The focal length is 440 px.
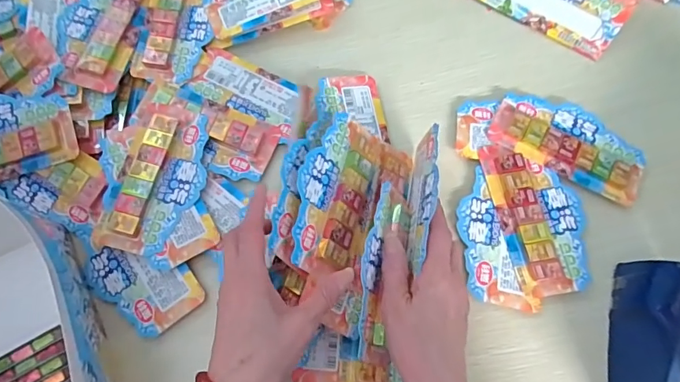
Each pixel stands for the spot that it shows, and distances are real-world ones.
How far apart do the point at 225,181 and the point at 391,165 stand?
0.160 m

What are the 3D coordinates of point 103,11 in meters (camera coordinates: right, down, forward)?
(-0.253, -0.191, 0.443)

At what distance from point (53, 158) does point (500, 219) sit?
0.421 m

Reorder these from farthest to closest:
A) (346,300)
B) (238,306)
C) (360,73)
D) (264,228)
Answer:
1. (360,73)
2. (346,300)
3. (264,228)
4. (238,306)

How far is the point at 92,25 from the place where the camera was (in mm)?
434

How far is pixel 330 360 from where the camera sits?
14.70 inches

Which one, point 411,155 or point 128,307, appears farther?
point 411,155

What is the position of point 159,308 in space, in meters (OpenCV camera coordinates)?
(-0.160, 0.103, 0.375)

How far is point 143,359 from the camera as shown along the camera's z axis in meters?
0.366

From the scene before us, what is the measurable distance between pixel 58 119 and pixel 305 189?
0.804ft

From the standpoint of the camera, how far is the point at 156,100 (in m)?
0.423

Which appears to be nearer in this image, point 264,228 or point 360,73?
point 264,228

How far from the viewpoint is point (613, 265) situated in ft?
1.387

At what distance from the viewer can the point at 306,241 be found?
1.123 ft

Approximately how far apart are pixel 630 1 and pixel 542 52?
0.093 metres

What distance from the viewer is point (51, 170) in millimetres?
386

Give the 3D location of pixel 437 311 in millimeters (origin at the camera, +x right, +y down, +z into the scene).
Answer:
(69, 86, 323)

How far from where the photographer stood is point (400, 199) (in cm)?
40.2

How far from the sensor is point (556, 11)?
49.3cm

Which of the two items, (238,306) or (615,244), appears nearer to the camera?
(238,306)

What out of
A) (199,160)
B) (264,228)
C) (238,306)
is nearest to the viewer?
(238,306)

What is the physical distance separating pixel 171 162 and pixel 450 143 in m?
0.275

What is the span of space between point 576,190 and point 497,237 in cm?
9.3
